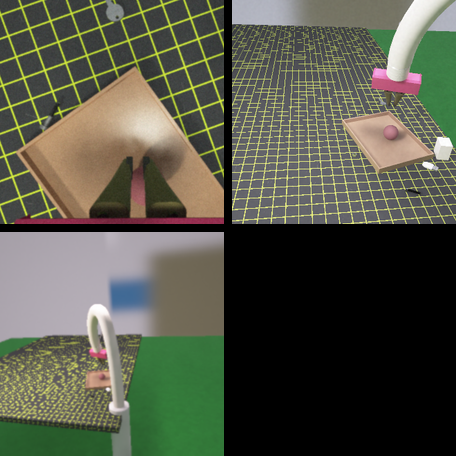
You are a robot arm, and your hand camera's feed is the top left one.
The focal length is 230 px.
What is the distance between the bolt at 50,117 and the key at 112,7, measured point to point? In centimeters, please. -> 13.9 cm
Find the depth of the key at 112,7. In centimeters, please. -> Maybe 25.6 cm.
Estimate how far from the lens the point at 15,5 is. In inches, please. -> Its depth is about 10.7 in.
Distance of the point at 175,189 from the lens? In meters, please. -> Approximately 0.251 m.
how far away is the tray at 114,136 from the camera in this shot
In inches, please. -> The depth is 10.2 in.
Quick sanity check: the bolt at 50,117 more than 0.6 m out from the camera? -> No
